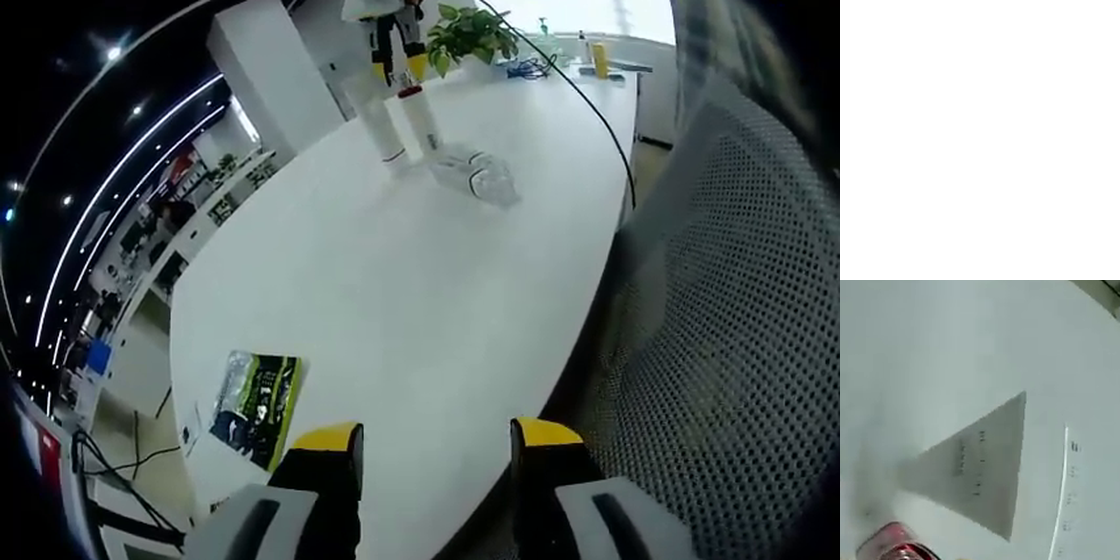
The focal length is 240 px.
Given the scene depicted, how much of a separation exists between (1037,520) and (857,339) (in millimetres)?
334

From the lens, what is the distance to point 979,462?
11.3 centimetres

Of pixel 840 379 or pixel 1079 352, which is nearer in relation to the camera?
pixel 840 379

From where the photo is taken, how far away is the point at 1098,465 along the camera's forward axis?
1.325 ft

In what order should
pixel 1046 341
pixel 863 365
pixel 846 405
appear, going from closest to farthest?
pixel 846 405 → pixel 863 365 → pixel 1046 341

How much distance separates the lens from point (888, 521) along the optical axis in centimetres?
22.2

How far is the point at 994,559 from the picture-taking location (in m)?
0.268

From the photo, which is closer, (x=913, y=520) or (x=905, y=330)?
(x=913, y=520)

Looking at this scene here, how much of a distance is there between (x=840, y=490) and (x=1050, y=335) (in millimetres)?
420

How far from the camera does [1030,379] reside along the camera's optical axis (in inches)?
14.28

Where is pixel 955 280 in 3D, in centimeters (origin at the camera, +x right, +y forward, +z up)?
(-2.2, 35.8, 23.5)

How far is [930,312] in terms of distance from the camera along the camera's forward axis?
12.38 inches

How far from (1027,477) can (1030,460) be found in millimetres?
24

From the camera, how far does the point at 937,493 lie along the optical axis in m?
0.146

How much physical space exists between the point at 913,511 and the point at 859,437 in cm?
9.9

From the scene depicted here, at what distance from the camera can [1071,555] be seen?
13.16 inches

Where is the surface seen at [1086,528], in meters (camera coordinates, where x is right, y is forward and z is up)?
(0.198, 0.360, -0.170)

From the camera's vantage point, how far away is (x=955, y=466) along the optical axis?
0.133m

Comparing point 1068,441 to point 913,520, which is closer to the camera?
point 913,520

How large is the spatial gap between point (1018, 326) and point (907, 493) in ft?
1.034

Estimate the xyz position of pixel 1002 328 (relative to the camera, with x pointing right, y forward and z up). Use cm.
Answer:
(4.3, 36.6, 14.5)

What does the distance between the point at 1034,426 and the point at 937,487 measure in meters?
0.224

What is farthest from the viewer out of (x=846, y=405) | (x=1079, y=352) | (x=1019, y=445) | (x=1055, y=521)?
(x=1079, y=352)
